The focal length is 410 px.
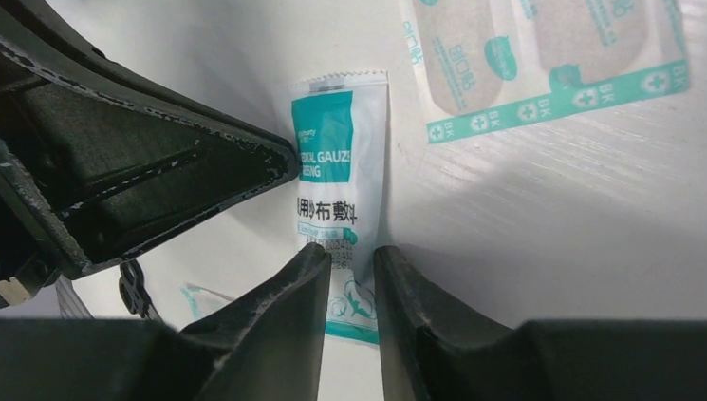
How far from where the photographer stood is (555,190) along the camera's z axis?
0.107 metres

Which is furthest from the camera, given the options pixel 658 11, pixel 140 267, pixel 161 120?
pixel 140 267

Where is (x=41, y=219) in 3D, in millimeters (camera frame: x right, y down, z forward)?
(-96, 6, 126)

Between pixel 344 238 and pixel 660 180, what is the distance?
9.6 centimetres

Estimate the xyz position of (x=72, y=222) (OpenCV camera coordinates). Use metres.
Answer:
(-0.090, 0.007, 0.131)

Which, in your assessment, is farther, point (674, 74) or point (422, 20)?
point (422, 20)

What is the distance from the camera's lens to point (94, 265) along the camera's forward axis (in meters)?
0.138

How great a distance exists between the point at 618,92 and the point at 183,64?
7.75 inches

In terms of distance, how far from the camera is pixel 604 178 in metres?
0.098

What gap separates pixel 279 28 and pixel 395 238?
93 mm

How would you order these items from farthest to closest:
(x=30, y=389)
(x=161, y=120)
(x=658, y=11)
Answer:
(x=161, y=120) → (x=658, y=11) → (x=30, y=389)

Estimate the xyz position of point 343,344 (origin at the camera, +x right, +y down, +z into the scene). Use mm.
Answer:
(-5, 64, 183)

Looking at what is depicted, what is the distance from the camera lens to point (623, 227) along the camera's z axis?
0.098 m

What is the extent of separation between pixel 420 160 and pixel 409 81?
25 millimetres

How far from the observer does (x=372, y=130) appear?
0.453 feet

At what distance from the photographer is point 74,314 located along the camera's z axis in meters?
0.546

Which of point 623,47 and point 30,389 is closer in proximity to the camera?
point 30,389

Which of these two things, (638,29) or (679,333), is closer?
(679,333)

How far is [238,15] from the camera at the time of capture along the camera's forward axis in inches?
6.88

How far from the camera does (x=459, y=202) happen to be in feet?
0.415

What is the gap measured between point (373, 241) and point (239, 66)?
10.0cm

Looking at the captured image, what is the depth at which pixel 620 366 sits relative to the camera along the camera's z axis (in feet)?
0.102

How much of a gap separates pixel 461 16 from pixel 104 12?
0.251 metres
